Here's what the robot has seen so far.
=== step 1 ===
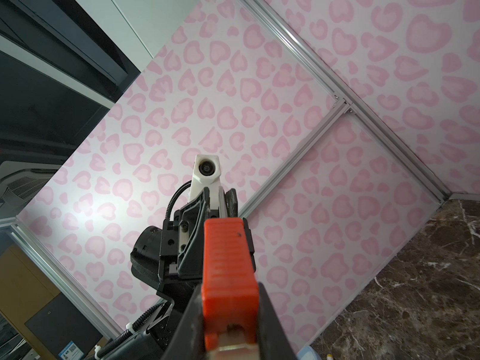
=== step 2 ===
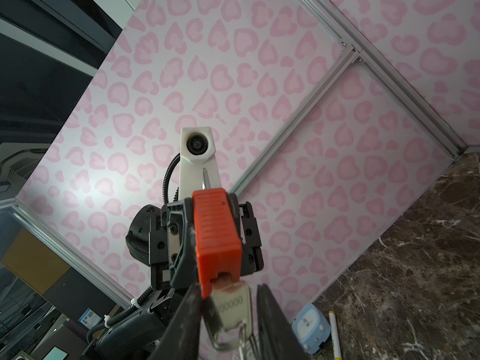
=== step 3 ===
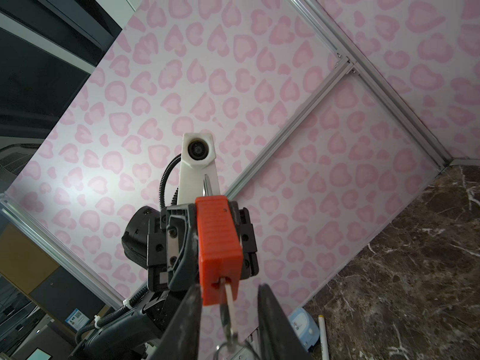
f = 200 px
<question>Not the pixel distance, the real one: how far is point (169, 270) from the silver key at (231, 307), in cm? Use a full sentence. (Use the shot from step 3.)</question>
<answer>The direct distance between point (169, 270) and the silver key at (231, 307) works out to 8.4 cm.</answer>
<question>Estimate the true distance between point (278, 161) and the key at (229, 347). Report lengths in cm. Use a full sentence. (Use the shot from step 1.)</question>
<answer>The estimated distance from the key at (229, 347) to point (278, 161) is 62.3 cm.</answer>
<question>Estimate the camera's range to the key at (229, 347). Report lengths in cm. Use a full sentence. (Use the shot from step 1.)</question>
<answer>The camera's distance to the key at (229, 347) comes out to 7.0 cm.</answer>
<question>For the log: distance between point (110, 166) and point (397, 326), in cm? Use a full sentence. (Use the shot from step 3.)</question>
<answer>Measured in 3D, the distance from point (110, 166) to point (397, 326) is 82.7 cm.</answer>
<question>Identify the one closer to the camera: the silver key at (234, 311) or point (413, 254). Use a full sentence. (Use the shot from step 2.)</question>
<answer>Of the silver key at (234, 311) and point (413, 254), the camera is closer to the silver key at (234, 311).</answer>
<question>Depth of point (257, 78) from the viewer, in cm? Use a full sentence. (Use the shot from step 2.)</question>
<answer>From the look of it, point (257, 78) is 60.4 cm from the camera.</answer>
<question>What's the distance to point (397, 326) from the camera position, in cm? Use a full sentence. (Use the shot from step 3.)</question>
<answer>Point (397, 326) is at a depth of 41.9 cm.</answer>
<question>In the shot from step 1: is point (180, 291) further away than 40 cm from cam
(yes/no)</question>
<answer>No.</answer>
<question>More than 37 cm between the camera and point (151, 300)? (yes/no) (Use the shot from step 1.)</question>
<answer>Yes.</answer>
